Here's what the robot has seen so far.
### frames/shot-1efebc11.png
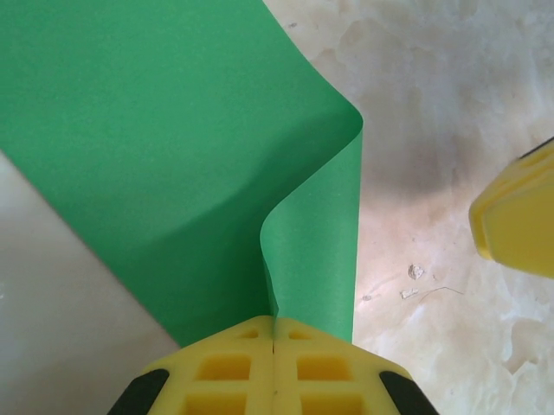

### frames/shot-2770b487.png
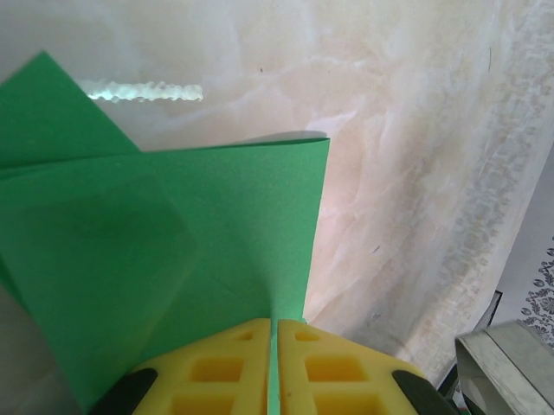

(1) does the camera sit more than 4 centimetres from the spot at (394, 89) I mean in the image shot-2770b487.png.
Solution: yes
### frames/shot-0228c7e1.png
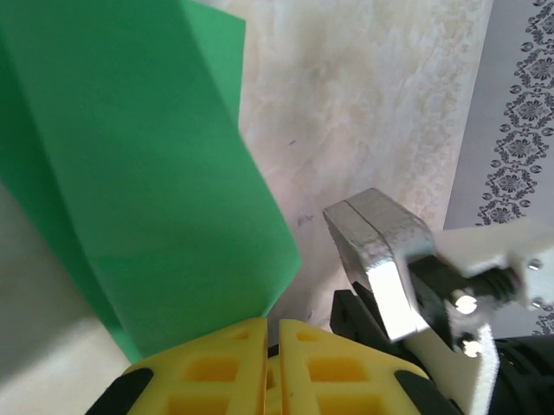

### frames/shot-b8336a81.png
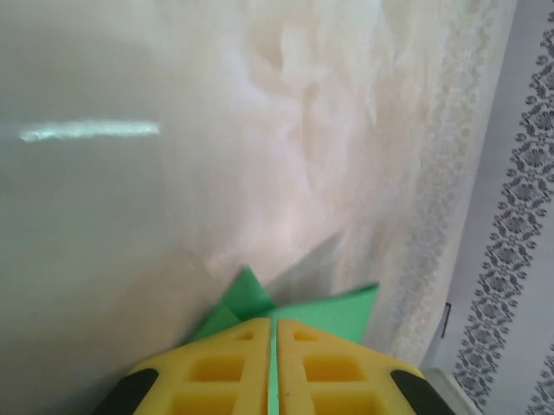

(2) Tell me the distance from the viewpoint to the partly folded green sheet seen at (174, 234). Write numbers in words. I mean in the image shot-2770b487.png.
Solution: six centimetres
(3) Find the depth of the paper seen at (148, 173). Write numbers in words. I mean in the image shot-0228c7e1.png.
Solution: nine centimetres
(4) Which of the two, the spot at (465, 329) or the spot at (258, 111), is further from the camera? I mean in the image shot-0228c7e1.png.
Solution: the spot at (258, 111)
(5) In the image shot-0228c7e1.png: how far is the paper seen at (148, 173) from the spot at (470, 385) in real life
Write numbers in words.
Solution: twelve centimetres
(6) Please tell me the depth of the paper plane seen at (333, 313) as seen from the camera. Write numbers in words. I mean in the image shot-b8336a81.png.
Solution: fourteen centimetres
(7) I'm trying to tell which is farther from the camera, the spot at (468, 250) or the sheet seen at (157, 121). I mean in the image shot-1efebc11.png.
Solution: the spot at (468, 250)
